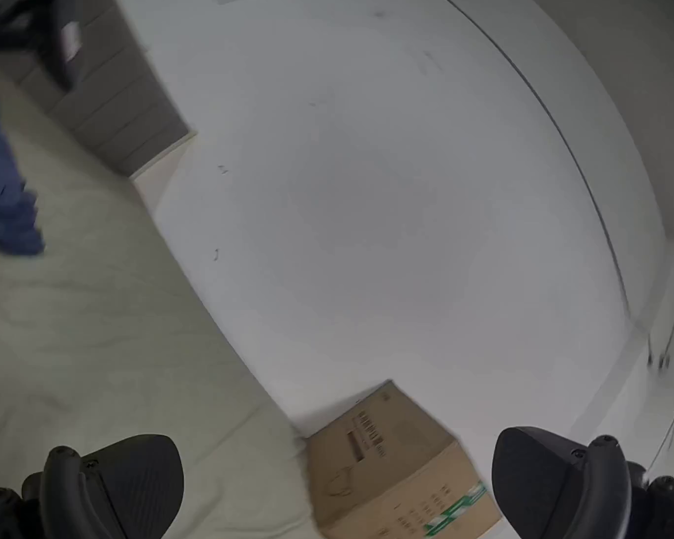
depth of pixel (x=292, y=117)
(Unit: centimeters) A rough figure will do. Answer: Somewhere near 126 centimeters.
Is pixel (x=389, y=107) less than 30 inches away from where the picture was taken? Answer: no
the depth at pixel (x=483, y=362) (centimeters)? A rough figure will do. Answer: Looks like 131 centimeters.
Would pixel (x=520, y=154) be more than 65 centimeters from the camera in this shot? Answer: yes
